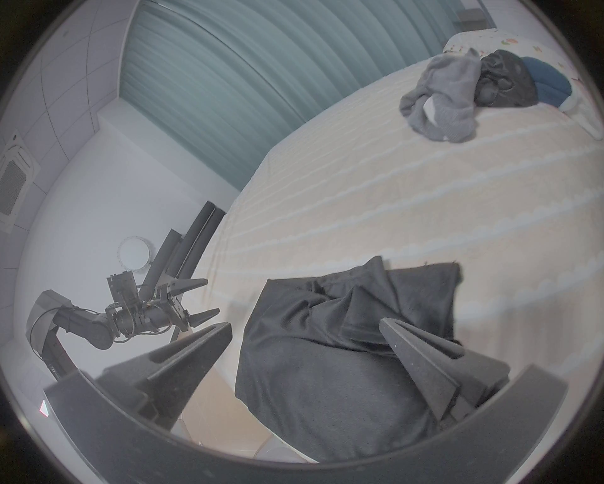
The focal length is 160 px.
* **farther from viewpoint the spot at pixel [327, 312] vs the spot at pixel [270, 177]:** the spot at pixel [270, 177]
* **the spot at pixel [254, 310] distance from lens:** 0.281m
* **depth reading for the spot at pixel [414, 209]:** 0.190m
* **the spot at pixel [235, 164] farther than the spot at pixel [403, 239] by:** 1.871m
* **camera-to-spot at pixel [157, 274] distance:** 1.687m
